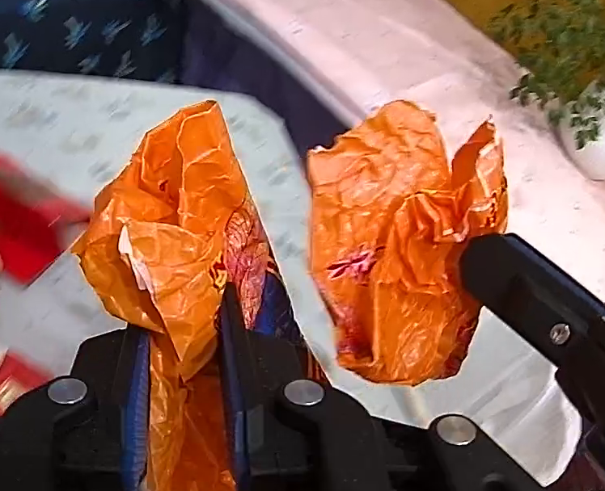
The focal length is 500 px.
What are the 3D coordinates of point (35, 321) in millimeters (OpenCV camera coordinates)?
(-167, 54, 285)

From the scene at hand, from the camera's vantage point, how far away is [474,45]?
0.961 metres

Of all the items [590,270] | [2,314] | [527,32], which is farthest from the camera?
[527,32]

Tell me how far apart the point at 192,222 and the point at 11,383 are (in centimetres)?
18.6

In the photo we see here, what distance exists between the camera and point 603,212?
2.388 feet

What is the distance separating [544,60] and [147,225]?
0.784m

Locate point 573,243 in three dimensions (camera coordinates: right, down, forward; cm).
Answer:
(37.0, 1.2, 60.3)

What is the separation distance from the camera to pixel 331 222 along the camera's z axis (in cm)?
14.0

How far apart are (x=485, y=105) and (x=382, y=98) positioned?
278 millimetres

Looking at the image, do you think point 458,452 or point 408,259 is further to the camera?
point 408,259

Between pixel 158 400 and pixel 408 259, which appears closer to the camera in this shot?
pixel 158 400

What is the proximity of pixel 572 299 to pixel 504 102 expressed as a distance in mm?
796

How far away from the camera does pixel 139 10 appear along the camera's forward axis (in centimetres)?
71.4

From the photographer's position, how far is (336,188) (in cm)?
14.1

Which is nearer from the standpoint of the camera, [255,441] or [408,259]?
[255,441]

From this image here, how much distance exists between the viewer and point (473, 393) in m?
0.571

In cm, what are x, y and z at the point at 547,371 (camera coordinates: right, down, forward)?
(26.9, 14.1, 48.2)

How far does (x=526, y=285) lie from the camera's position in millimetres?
124

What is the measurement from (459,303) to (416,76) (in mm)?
628

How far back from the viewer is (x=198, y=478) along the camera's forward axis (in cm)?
11.4

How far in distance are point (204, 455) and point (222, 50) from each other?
820 millimetres

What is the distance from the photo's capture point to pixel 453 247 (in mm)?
141

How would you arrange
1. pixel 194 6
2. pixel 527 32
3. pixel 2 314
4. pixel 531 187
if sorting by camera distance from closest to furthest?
1. pixel 2 314
2. pixel 531 187
3. pixel 527 32
4. pixel 194 6
